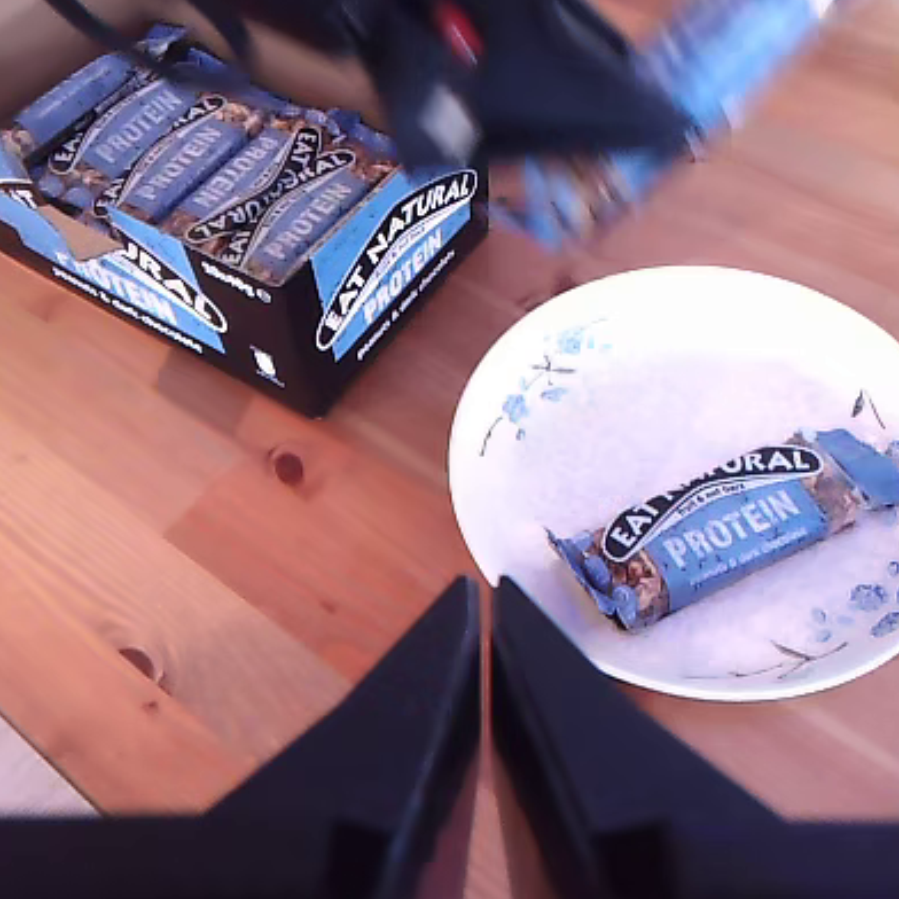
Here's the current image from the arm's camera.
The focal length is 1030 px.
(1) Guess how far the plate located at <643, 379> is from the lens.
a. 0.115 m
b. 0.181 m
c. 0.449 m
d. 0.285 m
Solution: c
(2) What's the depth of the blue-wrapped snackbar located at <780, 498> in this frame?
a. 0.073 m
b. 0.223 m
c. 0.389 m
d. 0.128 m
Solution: c
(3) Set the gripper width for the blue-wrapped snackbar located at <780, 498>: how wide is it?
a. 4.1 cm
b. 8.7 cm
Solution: a
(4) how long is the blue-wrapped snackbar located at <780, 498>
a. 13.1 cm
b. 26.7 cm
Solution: a
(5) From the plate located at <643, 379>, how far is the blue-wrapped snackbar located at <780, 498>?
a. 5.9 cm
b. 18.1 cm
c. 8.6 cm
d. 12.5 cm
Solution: c
